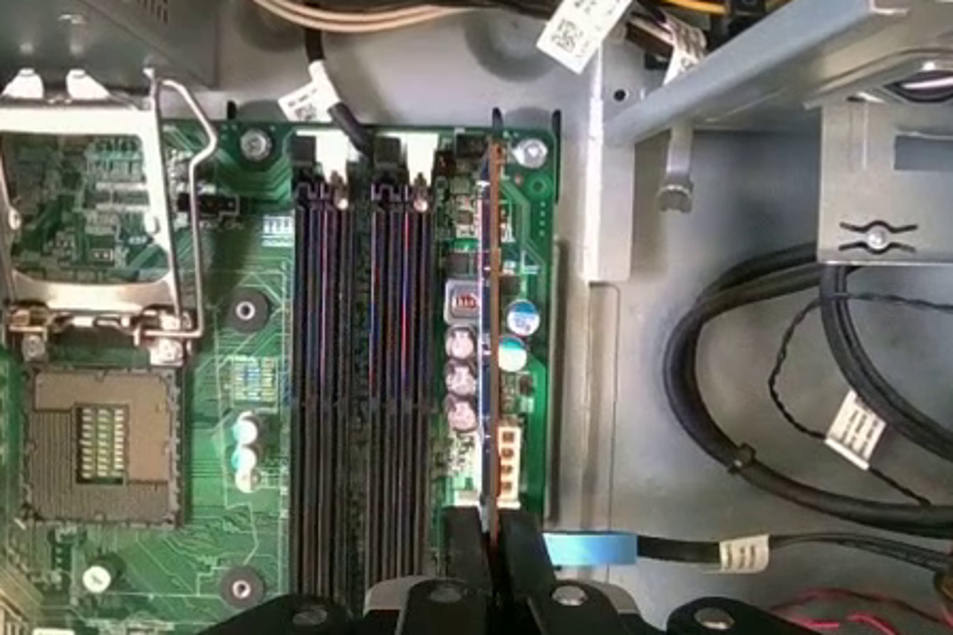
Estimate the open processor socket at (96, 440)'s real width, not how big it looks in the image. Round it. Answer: 4cm
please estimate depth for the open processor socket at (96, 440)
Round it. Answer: 22cm
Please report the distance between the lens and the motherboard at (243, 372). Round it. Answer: 22cm
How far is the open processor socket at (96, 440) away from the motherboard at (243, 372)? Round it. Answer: 4cm
